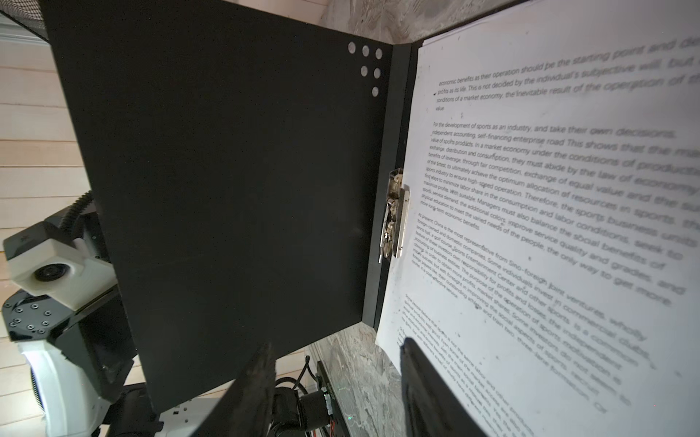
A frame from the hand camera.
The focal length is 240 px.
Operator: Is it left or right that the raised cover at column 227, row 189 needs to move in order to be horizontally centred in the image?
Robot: right
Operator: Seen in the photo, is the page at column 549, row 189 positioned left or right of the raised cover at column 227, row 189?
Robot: right
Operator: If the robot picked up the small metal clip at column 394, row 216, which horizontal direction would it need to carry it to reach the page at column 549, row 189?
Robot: right
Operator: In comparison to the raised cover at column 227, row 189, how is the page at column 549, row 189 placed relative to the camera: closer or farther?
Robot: closer
